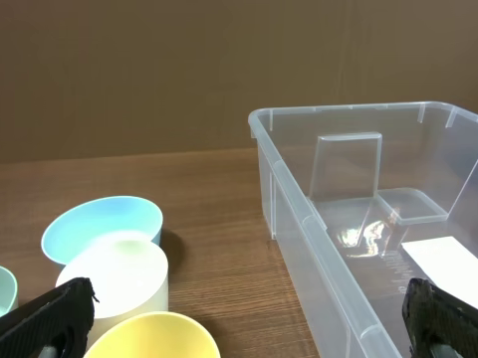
1. For moving the container at 385,178 to the white label, state the direction in the image: up or down.
A. up
B. down
B
2. To bring the white label to the yellow cup, should the robot move it toward the left or the right side of the image?
A. right
B. left
B
3. The yellow cup is fixed in place. Closer to the camera or farther from it: which way does the white label have to go to reach it?
A. closer
B. farther
A
4. The container at 385,178 to the right of fingertips?
A. Yes
B. No
A
5. hey, is the gripper to the right of the blue bowl at 109,218 right now?
A. No
B. Yes
B
6. Destination is the yellow cup. Moving the blue bowl at 109,218 there: closer to the camera or farther from the camera?
A. closer
B. farther
A
